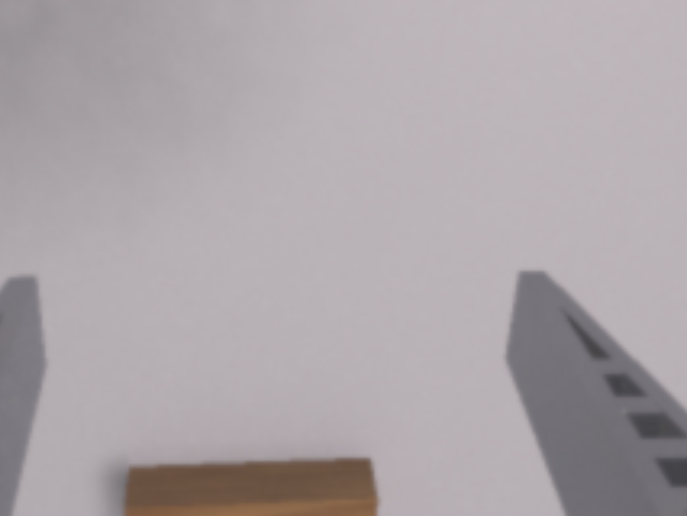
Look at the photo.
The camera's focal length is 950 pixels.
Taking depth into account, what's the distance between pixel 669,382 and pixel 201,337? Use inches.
approx 5.9 inches
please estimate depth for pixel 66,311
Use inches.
Close to 11.1 inches.
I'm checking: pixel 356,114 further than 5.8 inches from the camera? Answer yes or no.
Yes
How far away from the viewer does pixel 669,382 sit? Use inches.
Its depth is about 12.6 inches.
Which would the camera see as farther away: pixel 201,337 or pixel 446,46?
I'd go with pixel 201,337.
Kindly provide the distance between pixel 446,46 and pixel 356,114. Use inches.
Straight line: 1.2 inches.
